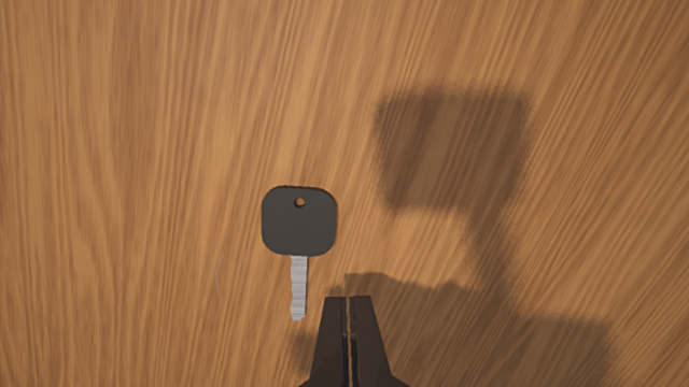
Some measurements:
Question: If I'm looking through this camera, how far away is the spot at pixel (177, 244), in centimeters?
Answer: About 12.2 cm.

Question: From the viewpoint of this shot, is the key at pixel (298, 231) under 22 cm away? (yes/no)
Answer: yes

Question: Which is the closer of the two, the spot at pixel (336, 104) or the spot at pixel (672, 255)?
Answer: The spot at pixel (336, 104) is in front.

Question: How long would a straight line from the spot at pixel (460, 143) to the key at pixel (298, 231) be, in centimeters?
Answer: That's roughly 6.7 cm.

